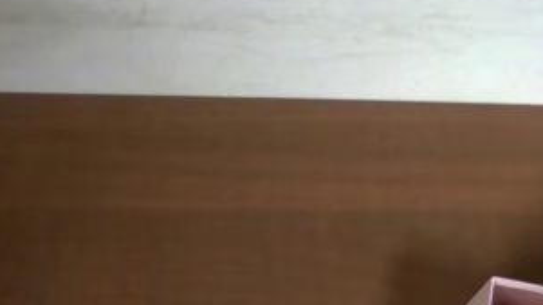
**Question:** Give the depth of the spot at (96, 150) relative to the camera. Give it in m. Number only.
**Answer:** 0.698

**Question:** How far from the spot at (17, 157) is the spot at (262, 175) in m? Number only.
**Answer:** 0.272

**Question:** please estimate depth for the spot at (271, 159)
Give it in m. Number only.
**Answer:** 0.682

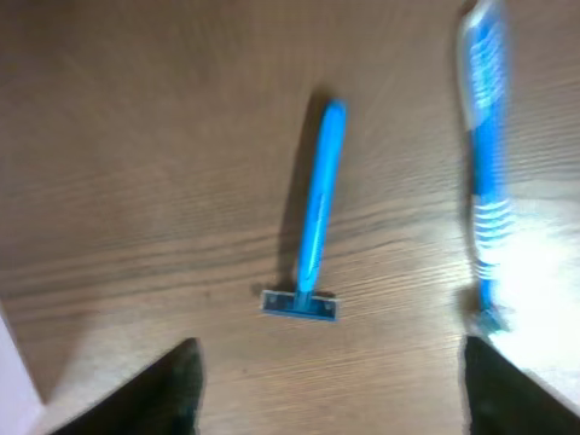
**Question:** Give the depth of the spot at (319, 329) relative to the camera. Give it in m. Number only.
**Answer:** 0.231

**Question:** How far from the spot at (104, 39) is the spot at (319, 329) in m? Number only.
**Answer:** 0.182

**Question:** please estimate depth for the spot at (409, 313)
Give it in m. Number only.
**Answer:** 0.222

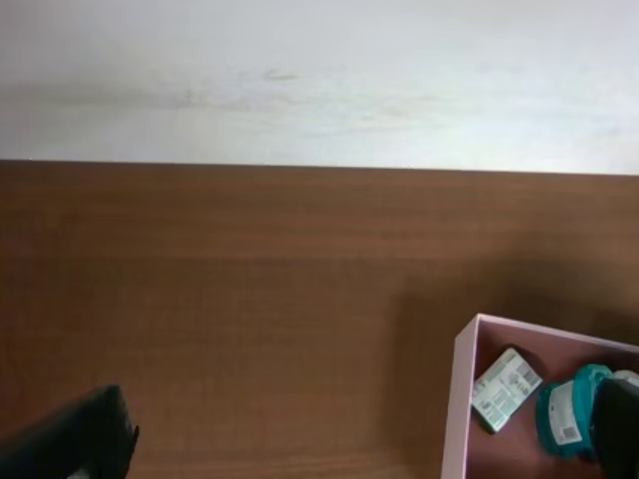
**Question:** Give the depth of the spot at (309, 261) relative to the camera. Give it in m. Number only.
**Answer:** 0.647

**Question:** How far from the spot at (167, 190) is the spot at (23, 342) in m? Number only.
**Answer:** 0.254

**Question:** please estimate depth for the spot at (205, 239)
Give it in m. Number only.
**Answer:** 0.664

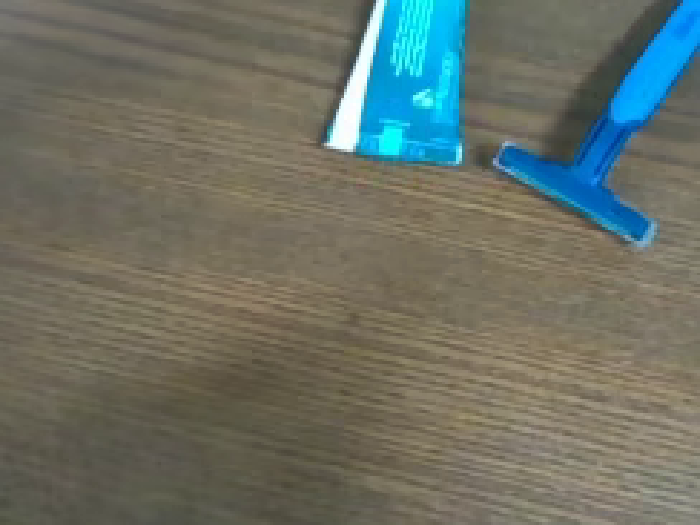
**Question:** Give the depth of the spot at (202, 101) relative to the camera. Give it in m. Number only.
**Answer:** 0.251

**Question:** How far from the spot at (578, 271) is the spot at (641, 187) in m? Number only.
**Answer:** 0.033

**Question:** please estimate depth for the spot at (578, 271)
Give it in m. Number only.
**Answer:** 0.230

